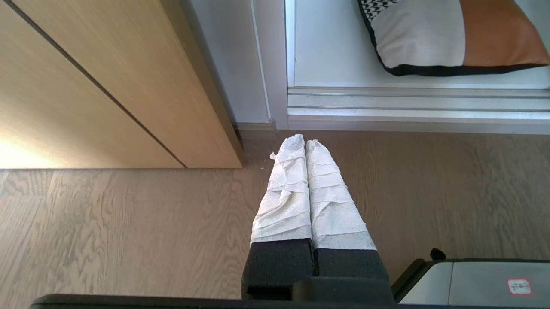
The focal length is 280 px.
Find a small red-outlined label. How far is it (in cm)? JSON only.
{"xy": [518, 283], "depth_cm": 43.0}
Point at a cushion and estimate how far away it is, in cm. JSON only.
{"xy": [440, 37], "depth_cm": 67.7}
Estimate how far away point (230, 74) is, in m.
0.57
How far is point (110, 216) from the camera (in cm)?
76.4
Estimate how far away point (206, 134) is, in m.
0.58
